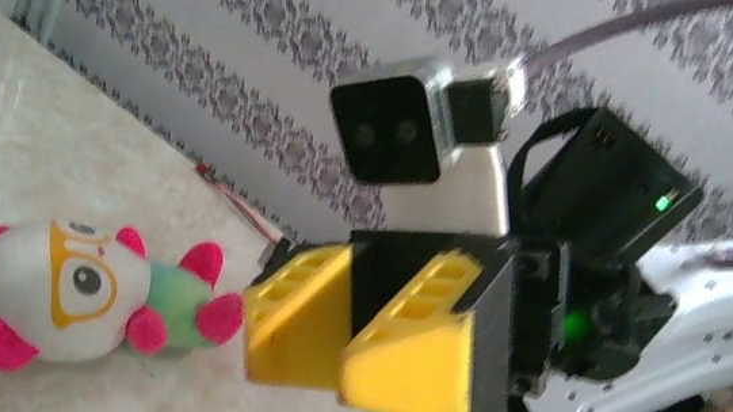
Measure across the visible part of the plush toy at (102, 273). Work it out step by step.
Real span: about 9.5 cm
Opposite edges: (98, 231), (110, 351)
Span in the image = sqrt((110 - 98)^2 + (351 - 231)^2) = 121 px
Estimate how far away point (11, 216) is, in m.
0.478
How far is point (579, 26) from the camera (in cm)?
58.8
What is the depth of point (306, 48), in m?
0.684
